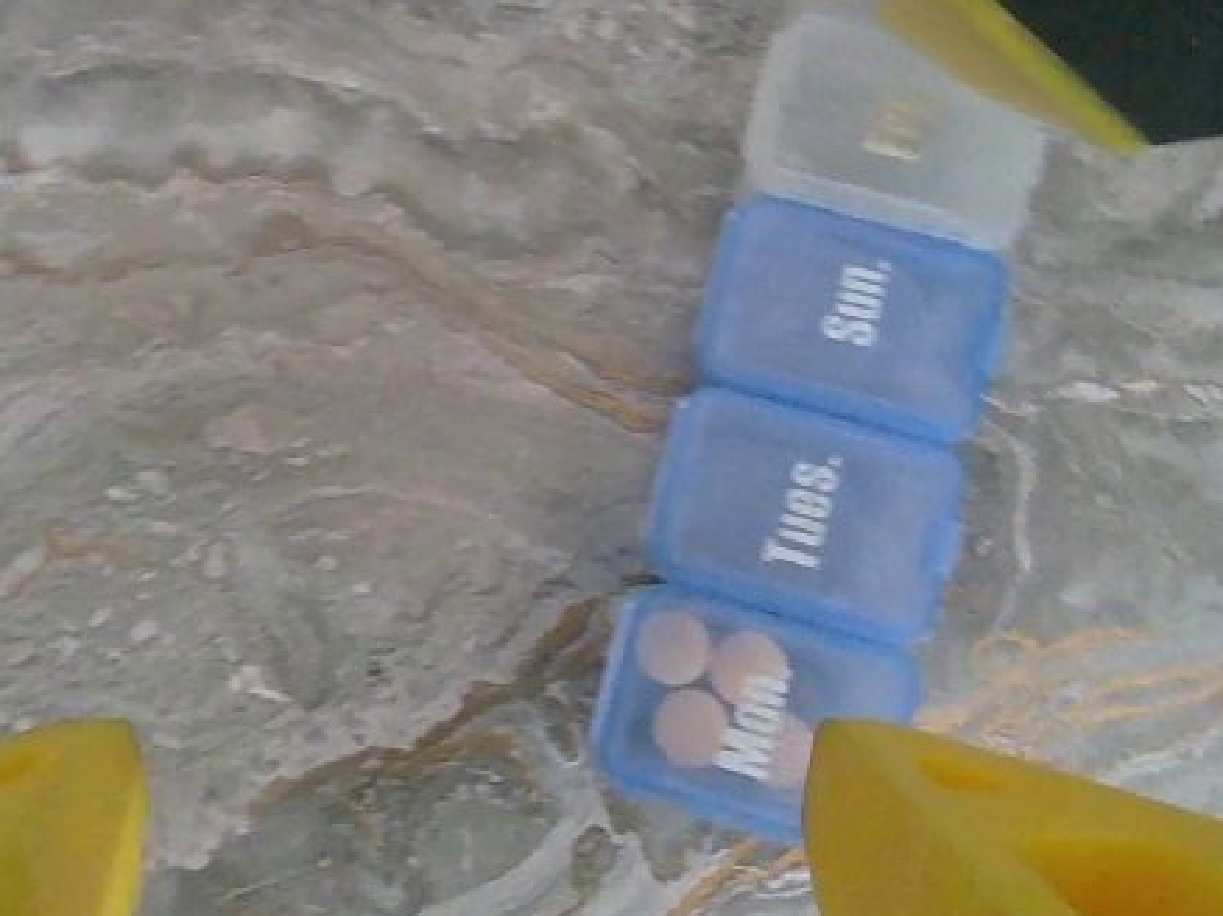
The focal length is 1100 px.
Operator: Tell me the distance between the camera and the marble table located at x=113, y=258. [cm] Return JSON.
Robot: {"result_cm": 18.8}
Operator: Find the true width of the pill box located at x=822, y=509. [cm] Return JSON.
Robot: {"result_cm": 2.8}
Operator: What's the physical length of the pill box located at x=822, y=509? [cm] Return JSON.
Robot: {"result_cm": 4.1}
Operator: What's the distance from my viewpoint to the pill box located at x=822, y=509? [cm] Return JSON.
Robot: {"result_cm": 14.8}
